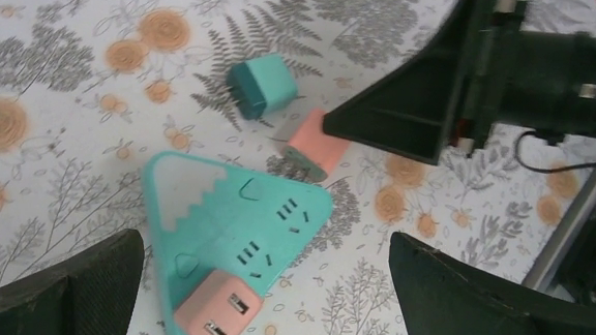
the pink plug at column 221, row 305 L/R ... left
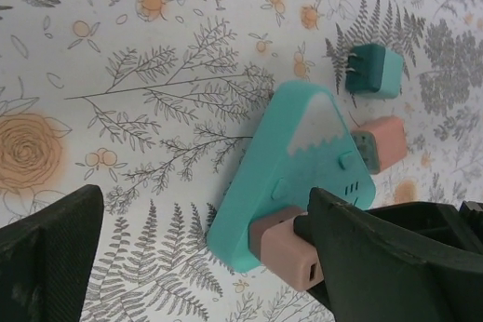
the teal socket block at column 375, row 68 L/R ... right
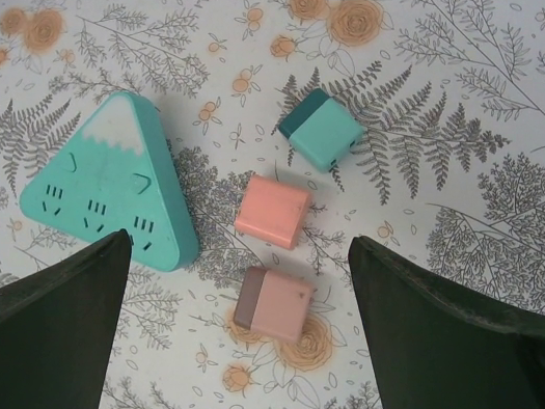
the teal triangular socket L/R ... left
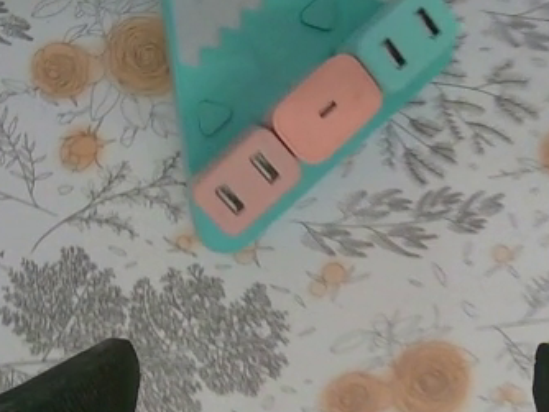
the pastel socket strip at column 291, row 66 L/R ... left
